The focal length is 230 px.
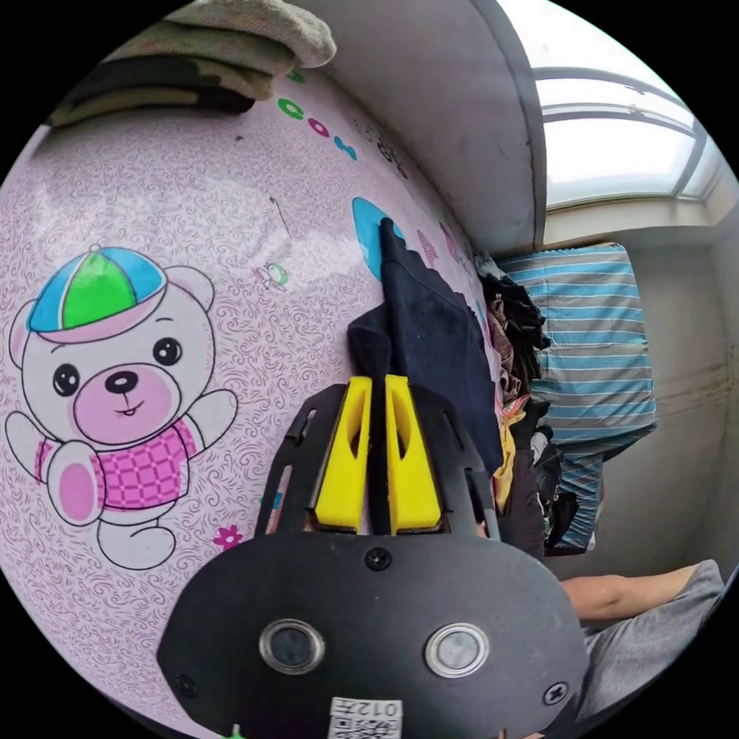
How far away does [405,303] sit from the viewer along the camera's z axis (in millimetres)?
301

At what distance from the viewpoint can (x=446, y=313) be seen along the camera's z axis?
0.434 m

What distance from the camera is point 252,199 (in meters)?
0.159

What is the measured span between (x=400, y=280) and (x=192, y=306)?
0.255 m

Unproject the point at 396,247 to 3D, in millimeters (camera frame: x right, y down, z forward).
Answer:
(40, -179, 320)

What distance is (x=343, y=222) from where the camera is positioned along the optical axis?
0.861 feet

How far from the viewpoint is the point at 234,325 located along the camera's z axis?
141 millimetres

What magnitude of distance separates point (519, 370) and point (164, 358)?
141.3cm

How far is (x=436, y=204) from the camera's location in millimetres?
813

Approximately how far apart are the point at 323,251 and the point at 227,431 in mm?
192

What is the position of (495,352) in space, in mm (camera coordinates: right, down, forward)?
(648, -91, 1110)

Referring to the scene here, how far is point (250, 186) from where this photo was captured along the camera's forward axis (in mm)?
158

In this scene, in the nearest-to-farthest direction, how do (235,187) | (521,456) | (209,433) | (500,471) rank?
1. (209,433)
2. (235,187)
3. (500,471)
4. (521,456)

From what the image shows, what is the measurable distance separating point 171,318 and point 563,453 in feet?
7.157

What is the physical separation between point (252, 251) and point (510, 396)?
4.121 feet

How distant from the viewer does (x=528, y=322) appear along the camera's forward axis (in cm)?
105.3

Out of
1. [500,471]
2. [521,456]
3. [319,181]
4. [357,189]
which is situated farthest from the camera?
[521,456]

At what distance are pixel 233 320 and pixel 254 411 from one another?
6.2 cm

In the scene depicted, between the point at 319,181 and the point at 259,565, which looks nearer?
the point at 259,565

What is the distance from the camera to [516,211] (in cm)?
104.7

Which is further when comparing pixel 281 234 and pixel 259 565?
pixel 281 234

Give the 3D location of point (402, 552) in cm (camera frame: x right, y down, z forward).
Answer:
(0.8, 4.4, 4.6)
